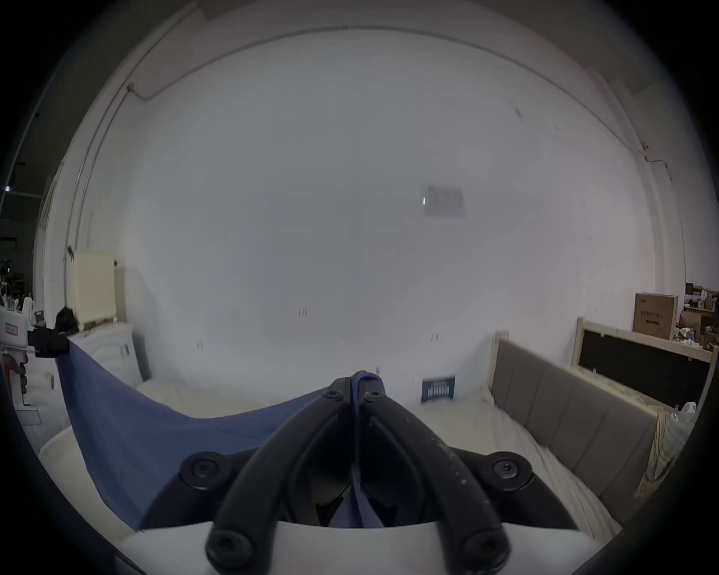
> Say which is more distant from the camera: pixel (x=517, y=148) or pixel (x=489, y=432).
Pixel (x=517, y=148)
> What's the z-distance of pixel (x=193, y=185) from the camera? A rough figure will do.
91 cm
> For this image, determine the depth of pixel (x=277, y=170). A rough figure will do.
91 cm
> How much is the distance from pixel (x=517, y=148) to pixel (x=309, y=288)? A rough figure will do.
150 cm
> How far is pixel (x=309, y=121) from me, looking through this camera? A rough figure will do.
89 cm
> Please tell me the depth of pixel (x=222, y=174) as seen from the camera. A rough figure will do.
91 cm
> How far is pixel (x=193, y=185) to pixel (x=489, y=432)? A rough figure will do.
193 cm
> Quick check: how far is pixel (x=309, y=121) from pixel (x=277, y=170)? A rough figure will do.
33 cm
